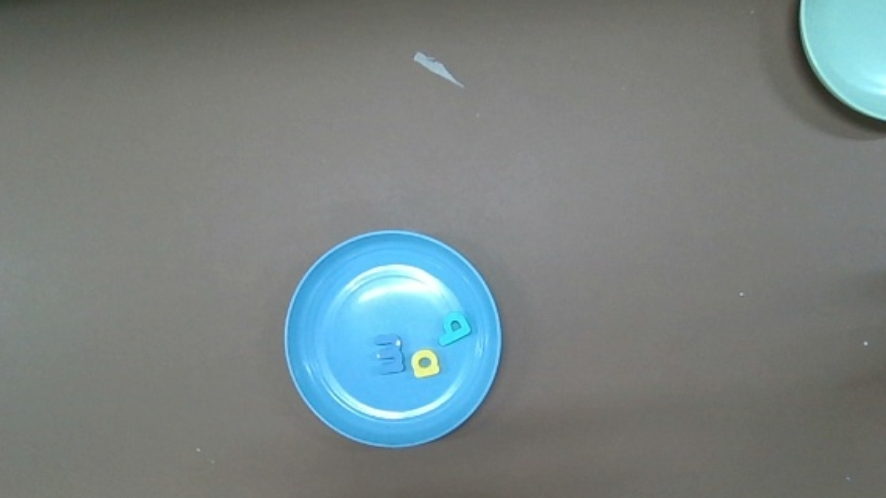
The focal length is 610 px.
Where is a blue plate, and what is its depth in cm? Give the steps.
Pixel: (343, 310)
Endpoints: (285, 339), (502, 339)
Size in pixels = 502 − 285 = 217 px
Physical size ≈ 19.8 cm
Depth = focal length × physical size ÷ size in pixels = 610 × 19.8 ÷ 217 = 55.7 cm
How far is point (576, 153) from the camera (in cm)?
56.2
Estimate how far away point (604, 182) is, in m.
0.562
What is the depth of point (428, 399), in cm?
56.2
